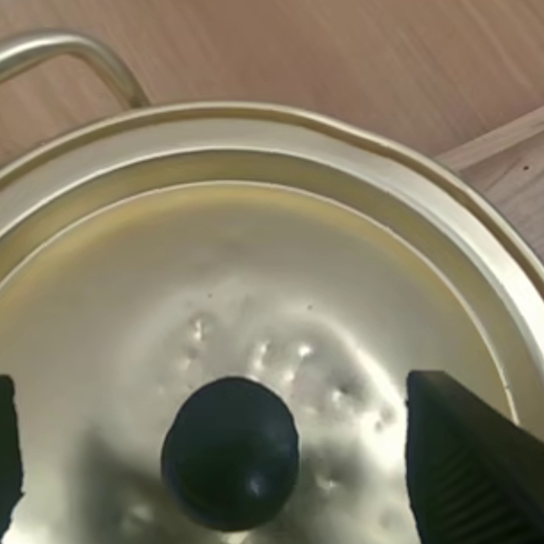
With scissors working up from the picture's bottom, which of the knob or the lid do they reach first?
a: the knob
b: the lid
a

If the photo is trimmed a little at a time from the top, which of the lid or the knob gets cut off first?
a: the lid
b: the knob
a

